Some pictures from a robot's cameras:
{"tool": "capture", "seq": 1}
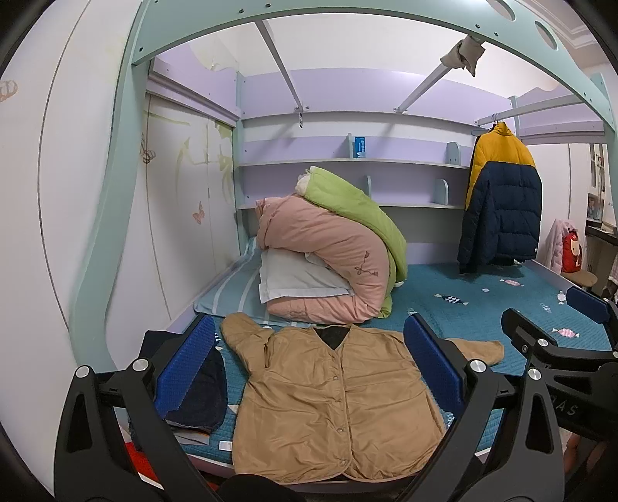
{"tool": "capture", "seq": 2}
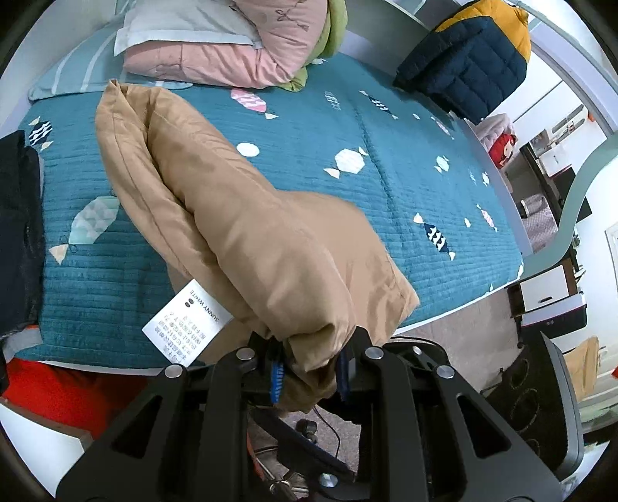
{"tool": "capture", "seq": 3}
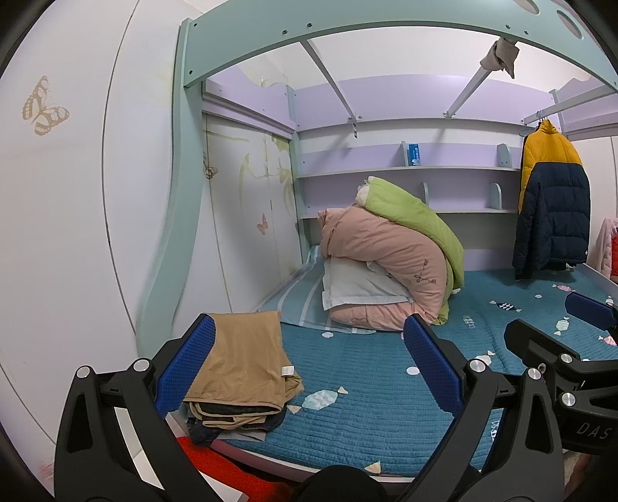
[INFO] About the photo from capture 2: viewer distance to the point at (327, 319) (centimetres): 8.6
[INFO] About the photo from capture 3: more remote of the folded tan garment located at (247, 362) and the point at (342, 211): point at (342, 211)
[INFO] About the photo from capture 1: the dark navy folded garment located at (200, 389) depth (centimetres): 49.3
